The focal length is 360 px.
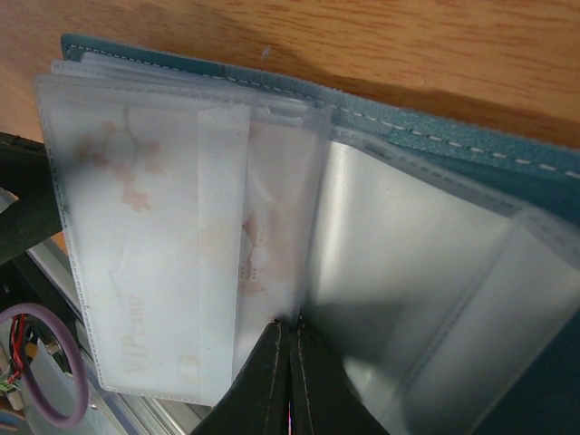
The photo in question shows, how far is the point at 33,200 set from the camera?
82 millimetres

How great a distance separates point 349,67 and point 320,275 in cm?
4.6

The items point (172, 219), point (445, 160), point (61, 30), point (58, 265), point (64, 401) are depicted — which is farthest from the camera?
point (64, 401)

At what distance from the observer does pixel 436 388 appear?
0.244 feet

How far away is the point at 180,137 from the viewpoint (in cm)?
7.3

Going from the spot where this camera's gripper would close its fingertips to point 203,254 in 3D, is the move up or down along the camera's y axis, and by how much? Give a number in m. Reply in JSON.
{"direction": "up", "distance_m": 0.024}

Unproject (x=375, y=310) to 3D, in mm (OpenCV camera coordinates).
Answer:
(19, 21, 78)

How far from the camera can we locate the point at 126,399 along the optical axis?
0.223 m

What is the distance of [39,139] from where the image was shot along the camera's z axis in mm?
185

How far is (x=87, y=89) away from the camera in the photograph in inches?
2.73

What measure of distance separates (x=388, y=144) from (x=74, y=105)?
6.2cm

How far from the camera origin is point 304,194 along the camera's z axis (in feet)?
0.247

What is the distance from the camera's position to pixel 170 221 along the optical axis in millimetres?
83

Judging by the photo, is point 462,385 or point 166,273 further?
point 166,273

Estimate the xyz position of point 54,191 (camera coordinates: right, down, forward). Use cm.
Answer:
(-5.3, -0.5, 8.1)

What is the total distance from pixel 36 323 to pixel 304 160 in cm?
30.3

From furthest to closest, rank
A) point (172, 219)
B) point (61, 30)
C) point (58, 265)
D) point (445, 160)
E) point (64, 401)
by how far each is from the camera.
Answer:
point (64, 401)
point (58, 265)
point (61, 30)
point (172, 219)
point (445, 160)

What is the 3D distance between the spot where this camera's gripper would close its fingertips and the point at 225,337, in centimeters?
1.9

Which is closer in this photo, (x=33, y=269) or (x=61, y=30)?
(x=61, y=30)

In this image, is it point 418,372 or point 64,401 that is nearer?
point 418,372

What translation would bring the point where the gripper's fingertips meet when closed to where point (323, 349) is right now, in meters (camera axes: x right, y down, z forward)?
(0.007, -0.005, -0.020)

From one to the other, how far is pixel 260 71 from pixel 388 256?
0.159 feet

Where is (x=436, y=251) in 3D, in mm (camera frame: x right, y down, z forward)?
(27, 7, 65)

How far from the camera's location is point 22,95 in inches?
7.15

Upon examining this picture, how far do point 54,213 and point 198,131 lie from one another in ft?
0.139

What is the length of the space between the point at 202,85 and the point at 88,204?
3.9 centimetres

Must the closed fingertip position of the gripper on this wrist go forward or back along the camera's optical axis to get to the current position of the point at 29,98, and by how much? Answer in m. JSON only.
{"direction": "forward", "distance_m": 0.081}
